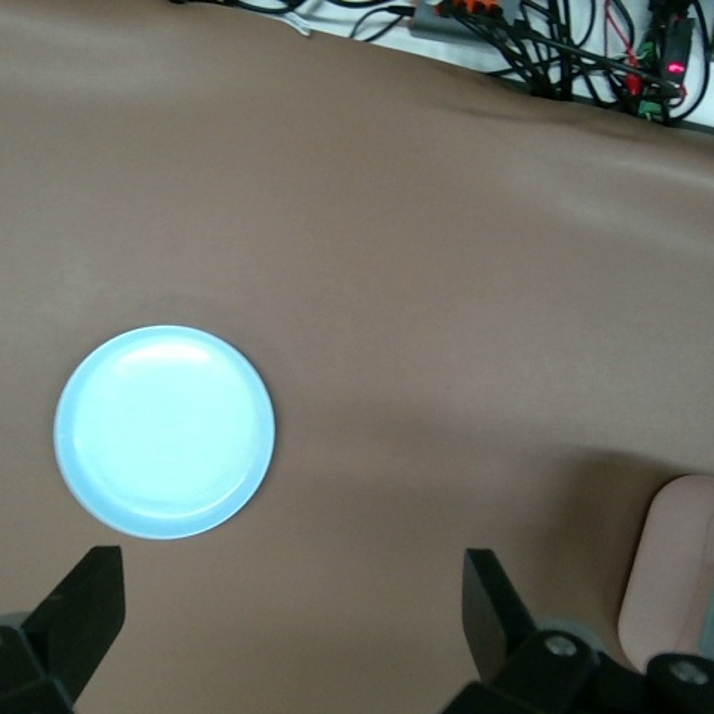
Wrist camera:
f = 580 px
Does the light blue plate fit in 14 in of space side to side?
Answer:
Yes.
